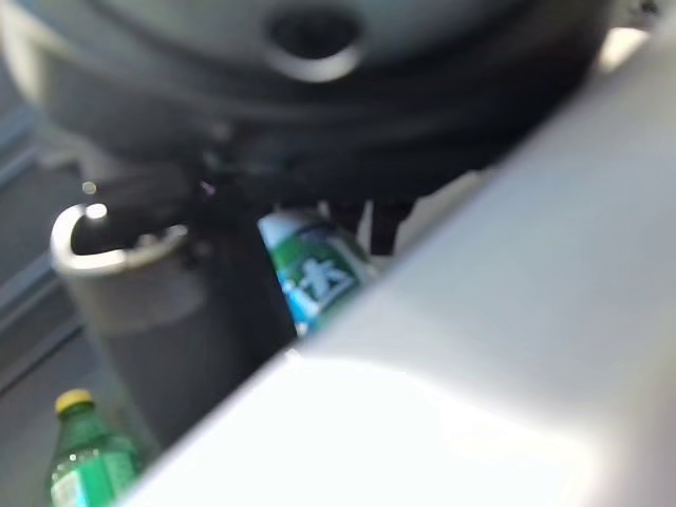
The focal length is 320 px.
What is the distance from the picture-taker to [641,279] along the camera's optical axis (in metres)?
0.045

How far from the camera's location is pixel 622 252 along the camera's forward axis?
0.047 metres

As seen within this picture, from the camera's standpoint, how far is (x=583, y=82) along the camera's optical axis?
5.5cm

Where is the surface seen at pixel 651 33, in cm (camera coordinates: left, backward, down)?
(-6.5, -6.3, -4.8)

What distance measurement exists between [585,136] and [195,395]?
3.32 inches

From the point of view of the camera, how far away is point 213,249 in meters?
0.057

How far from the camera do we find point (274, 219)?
0.411 feet

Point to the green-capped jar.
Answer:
[316,277]

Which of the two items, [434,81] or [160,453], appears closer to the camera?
[434,81]

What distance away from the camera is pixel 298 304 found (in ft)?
0.351

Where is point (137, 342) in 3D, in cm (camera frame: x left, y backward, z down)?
(3.5, -5.5, 1.4)

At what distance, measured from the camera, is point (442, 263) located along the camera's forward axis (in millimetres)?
49

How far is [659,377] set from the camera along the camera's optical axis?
0.039 meters

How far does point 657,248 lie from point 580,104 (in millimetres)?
28

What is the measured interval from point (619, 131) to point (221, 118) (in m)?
0.065

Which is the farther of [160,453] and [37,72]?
[160,453]

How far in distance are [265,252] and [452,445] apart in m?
0.050
